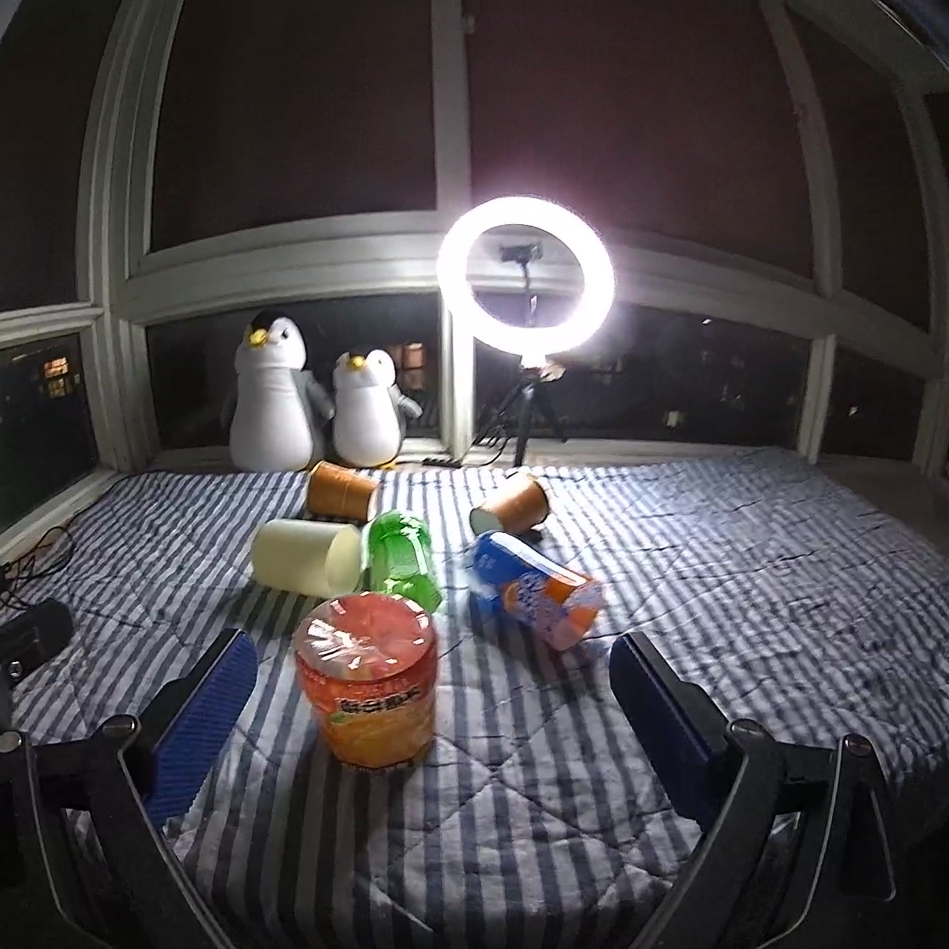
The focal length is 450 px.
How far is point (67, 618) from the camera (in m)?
0.12
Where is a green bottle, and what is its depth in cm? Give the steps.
Location: (398, 539)
Edges: (369, 570), (430, 558)
Size in the image = sqrt((430 - 369)**2 + (570 - 558)**2) = 62 px
Real size ~ 5.9 cm
Depth = focal length * real size / size in the image = 450 * 5.9 / 62 = 42.8 cm
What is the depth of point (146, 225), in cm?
65.4
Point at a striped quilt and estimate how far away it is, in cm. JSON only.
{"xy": [317, 848], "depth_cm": 20.2}
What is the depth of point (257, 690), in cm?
32.0
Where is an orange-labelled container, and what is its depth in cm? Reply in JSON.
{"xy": [366, 650], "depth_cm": 23.9}
